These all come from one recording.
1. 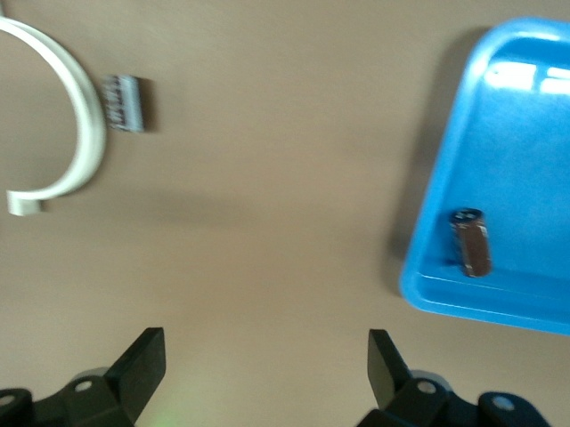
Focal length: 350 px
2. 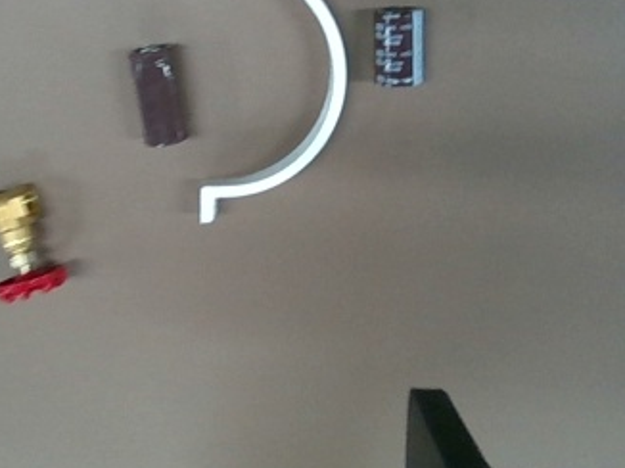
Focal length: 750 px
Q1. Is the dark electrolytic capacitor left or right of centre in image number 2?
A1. left

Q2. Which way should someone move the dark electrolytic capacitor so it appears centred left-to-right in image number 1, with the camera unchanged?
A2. left

